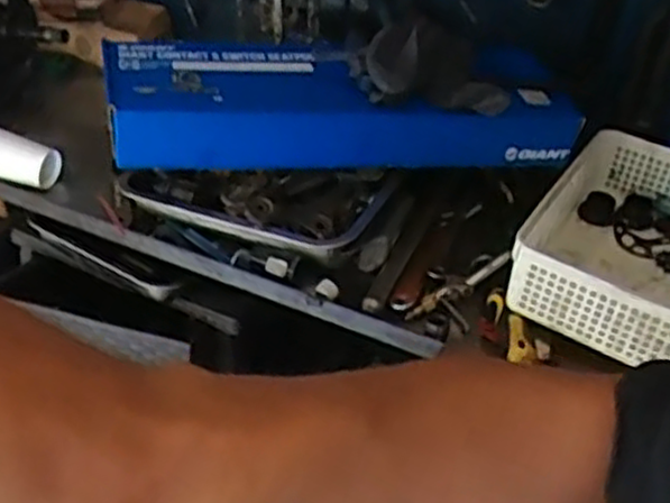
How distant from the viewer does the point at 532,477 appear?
1.035 feet

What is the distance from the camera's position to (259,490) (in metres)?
0.242

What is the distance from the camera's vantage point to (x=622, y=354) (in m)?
0.792

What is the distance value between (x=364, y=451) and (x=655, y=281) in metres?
0.738

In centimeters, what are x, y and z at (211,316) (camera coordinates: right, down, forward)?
(-15.2, 7.9, 100.6)

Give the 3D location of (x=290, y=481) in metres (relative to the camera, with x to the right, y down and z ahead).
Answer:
(-0.014, 0.069, 0.248)

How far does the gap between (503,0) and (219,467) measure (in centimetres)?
89.1

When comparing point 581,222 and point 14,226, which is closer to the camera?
point 581,222

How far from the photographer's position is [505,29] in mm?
1009

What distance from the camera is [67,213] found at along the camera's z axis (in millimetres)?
969

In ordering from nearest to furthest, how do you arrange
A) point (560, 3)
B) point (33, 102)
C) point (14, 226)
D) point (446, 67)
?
point (446, 67), point (560, 3), point (14, 226), point (33, 102)

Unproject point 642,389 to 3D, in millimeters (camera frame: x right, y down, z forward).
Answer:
(132, 59, 355)

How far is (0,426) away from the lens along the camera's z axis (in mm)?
192

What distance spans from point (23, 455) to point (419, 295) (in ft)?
2.283

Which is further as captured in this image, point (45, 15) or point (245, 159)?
point (45, 15)

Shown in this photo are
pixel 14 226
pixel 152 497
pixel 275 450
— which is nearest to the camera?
pixel 152 497

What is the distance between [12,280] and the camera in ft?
3.613

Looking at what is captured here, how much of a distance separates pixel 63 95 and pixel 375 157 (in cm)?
59.9

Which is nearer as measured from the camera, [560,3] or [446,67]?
[446,67]

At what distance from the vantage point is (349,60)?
87.0cm

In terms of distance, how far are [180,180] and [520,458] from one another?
0.635 metres

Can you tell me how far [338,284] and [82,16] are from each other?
0.601 metres

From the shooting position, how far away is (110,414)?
0.217 m
